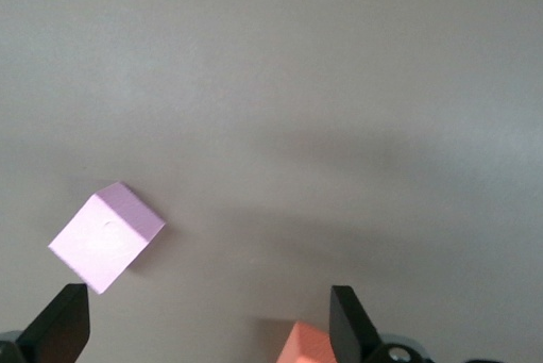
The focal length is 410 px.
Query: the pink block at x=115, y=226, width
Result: I'd say 8.0 cm.
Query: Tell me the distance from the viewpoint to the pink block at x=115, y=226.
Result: That's 33.8 cm.
